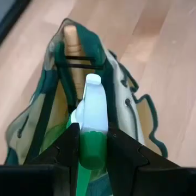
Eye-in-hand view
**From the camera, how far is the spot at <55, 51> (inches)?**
7

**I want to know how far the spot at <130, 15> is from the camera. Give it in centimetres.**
37

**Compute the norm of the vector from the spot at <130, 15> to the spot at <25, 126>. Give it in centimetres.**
32

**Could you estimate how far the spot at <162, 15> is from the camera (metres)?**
0.37

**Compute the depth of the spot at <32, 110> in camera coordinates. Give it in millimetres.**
159

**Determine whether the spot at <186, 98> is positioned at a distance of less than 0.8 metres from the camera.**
Yes.

